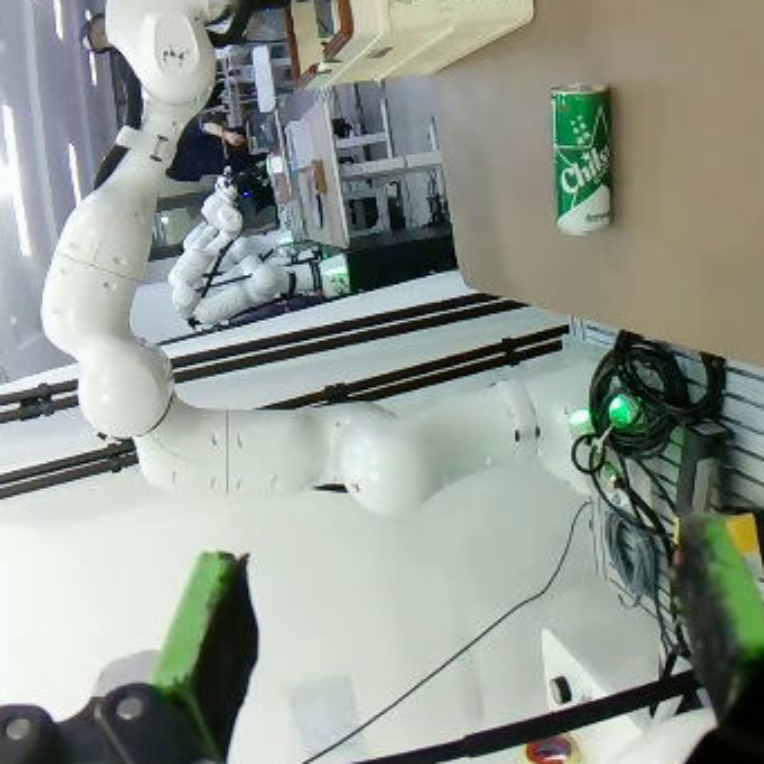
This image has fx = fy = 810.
How far is the can from me, looking through this camera? (in inches) No need to be exact. Answer: 27 inches.
How big is the can along its longest side? (in inches) No need to be exact. Answer: 5 inches.
What's the can's width? (in inches) No need to be exact. Answer: 2 inches.
